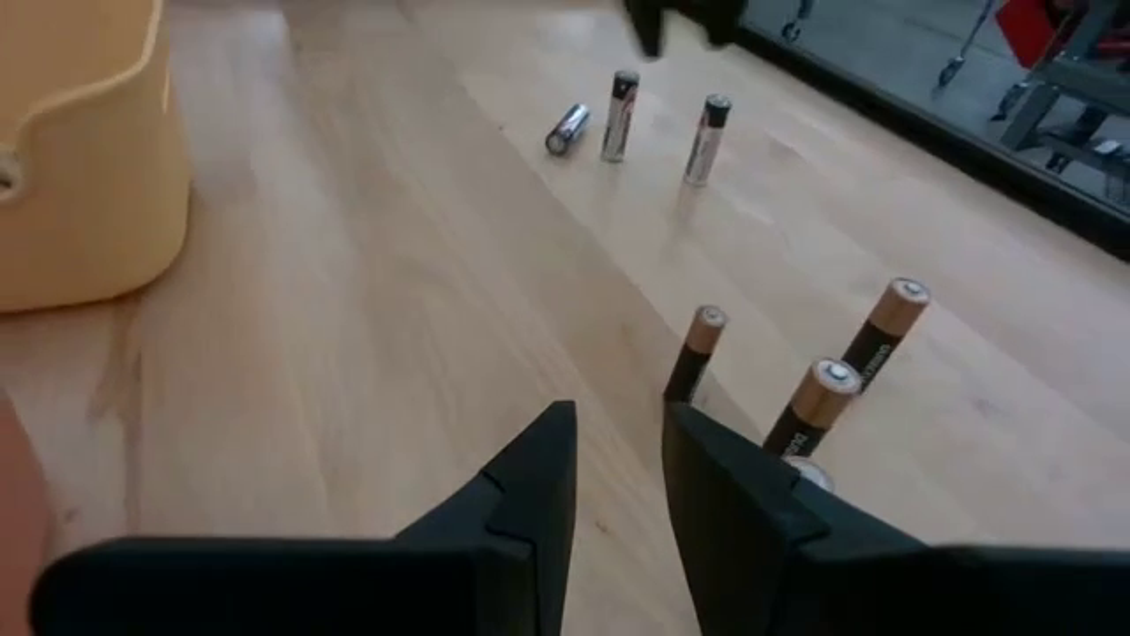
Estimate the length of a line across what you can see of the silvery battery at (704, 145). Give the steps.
Real span: about 4.9 cm
Opposite edges: (693, 185), (720, 95)
Span in the image = sqrt((720 - 693)^2 + (185 - 95)^2) = 94 px
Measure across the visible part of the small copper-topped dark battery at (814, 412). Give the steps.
Real span: about 1.3 cm
Opposite edges: (792, 398), (832, 424)
Span in the image = sqrt((832 - 792)^2 + (424 - 398)^2) = 48 px
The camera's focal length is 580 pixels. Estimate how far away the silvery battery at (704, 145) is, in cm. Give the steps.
Distance from the camera = focal length * real span / span in the image = 580 * 4.9 / 94 = 30.2 cm
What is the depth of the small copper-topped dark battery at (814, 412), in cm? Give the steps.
Distance from the camera = focal length * real span / span in the image = 580 * 1.3 / 48 = 15.7 cm
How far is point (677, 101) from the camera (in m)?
0.41
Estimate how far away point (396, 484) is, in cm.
16.7
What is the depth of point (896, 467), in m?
0.20
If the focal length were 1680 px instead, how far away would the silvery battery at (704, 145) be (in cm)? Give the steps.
Distance from the camera = focal length * real span / span in the image = 1680 * 4.9 / 94 = 87.6 cm
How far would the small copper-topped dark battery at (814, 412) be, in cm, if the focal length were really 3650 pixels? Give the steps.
Distance from the camera = focal length * real span / span in the image = 3650 * 1.3 / 48 = 98.9 cm
